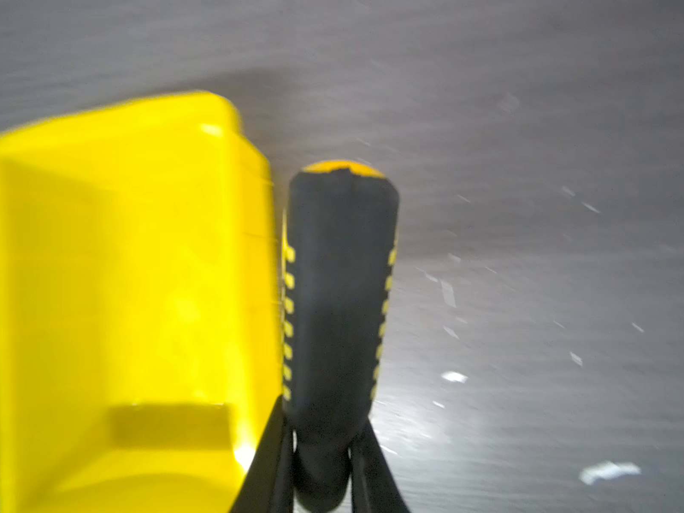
[request] Judging from the image, how far is the point at (557, 252) from the point at (46, 84)?
a. 82.3cm
b. 25.1cm
c. 45.4cm
[reply] c
[request] Judging from the image, how far is the point at (45, 144) from the point at (6, 160)?
[reply] 3.1cm.
[request] Judging from the image, how far is the point at (154, 473) from the point at (485, 446)?
a. 54.1cm
b. 24.8cm
[reply] b
[request] Which is farther away in this picture, the point at (154, 473) or the point at (6, 160)?
a. the point at (6, 160)
b. the point at (154, 473)
[reply] b
